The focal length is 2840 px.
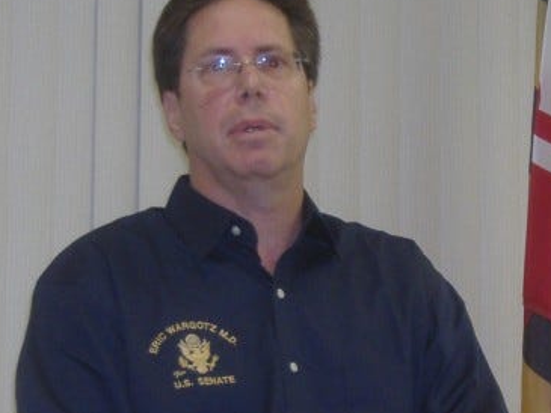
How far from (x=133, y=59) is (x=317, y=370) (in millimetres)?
1568

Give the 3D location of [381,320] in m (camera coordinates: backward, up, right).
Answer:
(-4.39, -0.18, 0.16)

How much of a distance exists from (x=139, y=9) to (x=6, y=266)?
2.11 feet

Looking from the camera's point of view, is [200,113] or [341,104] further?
[341,104]

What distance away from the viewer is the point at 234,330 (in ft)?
13.8

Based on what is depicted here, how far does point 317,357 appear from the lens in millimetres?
4265

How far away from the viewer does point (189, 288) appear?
4.25 meters

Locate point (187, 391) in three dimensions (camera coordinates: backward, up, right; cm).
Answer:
(-406, -26, -13)

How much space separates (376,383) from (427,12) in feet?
6.62

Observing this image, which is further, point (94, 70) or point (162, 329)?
point (94, 70)

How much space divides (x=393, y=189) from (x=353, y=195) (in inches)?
4.0

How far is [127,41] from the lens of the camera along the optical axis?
18.6 ft

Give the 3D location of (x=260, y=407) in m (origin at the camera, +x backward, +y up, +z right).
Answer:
(-4.12, -0.29, -0.02)

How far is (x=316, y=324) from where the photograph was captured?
4.31 meters

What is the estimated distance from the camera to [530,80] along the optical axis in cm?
627

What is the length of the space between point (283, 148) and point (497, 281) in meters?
1.78

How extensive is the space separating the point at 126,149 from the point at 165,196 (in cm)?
12

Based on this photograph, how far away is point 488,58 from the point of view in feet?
20.4

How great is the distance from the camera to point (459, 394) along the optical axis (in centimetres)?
434

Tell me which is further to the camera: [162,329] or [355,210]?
[355,210]

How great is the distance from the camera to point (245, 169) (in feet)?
14.3
